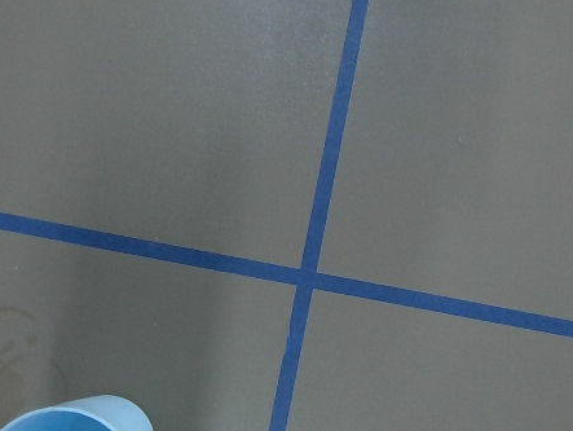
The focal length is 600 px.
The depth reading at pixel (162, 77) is 0.37 m.
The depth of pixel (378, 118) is 0.37 m.
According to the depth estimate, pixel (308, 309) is 0.36 m from the camera.
